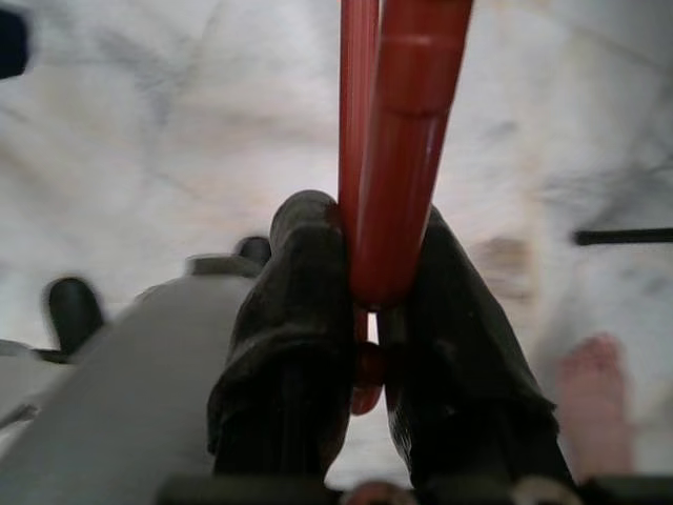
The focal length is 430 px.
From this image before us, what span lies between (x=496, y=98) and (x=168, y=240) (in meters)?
0.52

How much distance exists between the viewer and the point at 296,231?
0.231 feet

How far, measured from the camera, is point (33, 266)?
581mm

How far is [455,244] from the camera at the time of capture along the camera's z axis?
7.1cm

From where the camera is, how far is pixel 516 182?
2.167 ft

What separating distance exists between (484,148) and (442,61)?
0.63 meters

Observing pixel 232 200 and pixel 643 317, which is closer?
pixel 232 200

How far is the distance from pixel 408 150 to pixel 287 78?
578mm

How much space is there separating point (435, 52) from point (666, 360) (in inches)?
39.07

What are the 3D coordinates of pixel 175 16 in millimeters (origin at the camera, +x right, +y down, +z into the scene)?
(-214, -303, 563)

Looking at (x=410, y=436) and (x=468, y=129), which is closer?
(x=410, y=436)

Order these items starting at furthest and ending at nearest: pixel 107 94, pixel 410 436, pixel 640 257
pixel 640 257, pixel 107 94, pixel 410 436

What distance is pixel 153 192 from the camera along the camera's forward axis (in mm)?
588

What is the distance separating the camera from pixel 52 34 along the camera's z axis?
0.55m

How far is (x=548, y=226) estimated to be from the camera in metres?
0.68

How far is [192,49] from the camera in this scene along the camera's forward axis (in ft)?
1.87

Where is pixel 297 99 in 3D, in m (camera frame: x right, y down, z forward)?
(-0.055, -0.204, 0.596)

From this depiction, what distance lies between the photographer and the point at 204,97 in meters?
0.58

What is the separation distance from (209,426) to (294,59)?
59.8 centimetres

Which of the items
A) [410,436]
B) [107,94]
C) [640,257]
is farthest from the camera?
[640,257]

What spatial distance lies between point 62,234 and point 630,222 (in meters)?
0.90

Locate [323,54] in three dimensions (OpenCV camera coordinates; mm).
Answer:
(-18, -266, 593)

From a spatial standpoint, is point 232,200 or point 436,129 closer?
point 436,129
